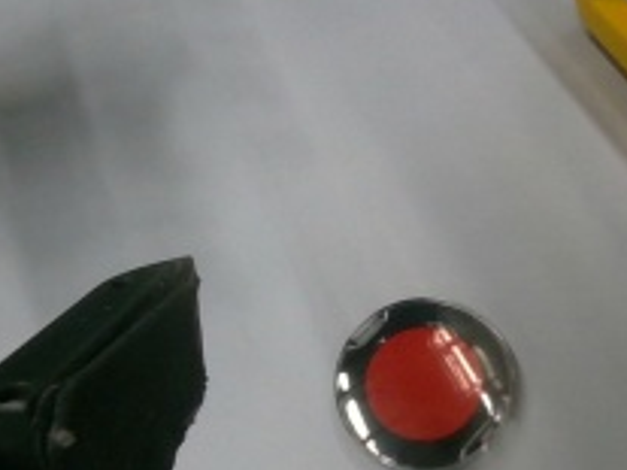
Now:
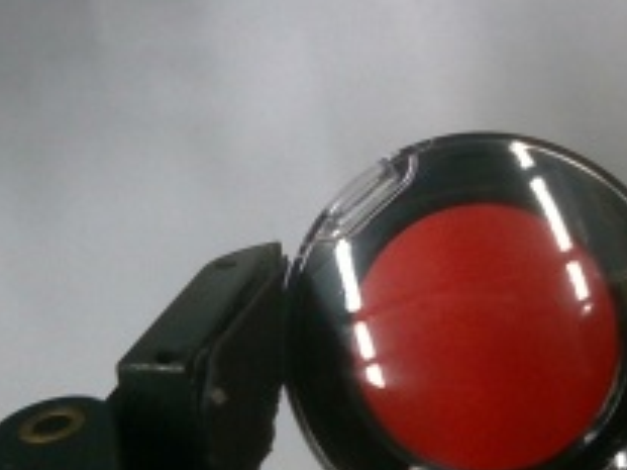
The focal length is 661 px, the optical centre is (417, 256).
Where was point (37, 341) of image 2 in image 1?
hidden
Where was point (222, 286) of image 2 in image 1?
on the gripper
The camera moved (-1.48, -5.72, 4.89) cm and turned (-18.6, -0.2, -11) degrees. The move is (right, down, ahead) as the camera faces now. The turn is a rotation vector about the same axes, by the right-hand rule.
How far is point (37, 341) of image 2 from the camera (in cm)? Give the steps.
Match in image 1: hidden, so can't triangulate
Estimated depth ≈ 18.7 cm
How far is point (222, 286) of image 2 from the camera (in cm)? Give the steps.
Match in image 1: it moves with the camera, so can't triangulate
Estimated depth ≈ 8.3 cm
